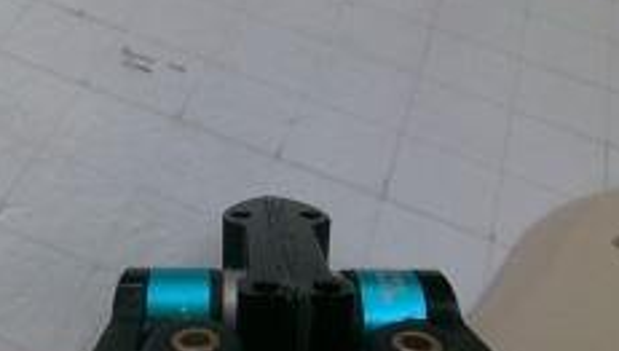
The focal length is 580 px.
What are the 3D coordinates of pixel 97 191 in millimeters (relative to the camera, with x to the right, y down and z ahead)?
(-43, 3, 114)

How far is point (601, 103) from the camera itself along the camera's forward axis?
0.163 m

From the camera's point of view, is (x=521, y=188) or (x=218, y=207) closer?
(x=218, y=207)

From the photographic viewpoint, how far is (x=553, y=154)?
14.9 cm

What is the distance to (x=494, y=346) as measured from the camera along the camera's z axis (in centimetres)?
9.9

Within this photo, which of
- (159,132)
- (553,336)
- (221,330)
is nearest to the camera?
(221,330)

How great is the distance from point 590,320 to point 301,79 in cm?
7.9

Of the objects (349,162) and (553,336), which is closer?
(553,336)

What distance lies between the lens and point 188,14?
0.484ft

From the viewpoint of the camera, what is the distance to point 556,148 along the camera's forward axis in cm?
15.0

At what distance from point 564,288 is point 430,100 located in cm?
5.7

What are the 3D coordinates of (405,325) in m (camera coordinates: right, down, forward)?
(0.012, 0.019, 0.075)

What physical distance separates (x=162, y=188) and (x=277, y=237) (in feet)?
0.131

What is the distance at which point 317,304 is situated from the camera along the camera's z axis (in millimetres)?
74

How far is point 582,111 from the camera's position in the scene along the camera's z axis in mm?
160

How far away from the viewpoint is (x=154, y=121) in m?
0.127

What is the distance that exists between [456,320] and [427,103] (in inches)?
3.00

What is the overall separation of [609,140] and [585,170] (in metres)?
0.014

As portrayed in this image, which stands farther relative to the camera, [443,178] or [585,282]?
[443,178]

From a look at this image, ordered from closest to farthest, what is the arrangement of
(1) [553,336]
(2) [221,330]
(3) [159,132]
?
(2) [221,330] → (1) [553,336] → (3) [159,132]

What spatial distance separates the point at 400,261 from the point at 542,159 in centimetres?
4.9

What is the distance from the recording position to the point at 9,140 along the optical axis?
0.115 metres

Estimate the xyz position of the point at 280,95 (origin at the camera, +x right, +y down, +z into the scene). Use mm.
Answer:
(-8, -19, 139)
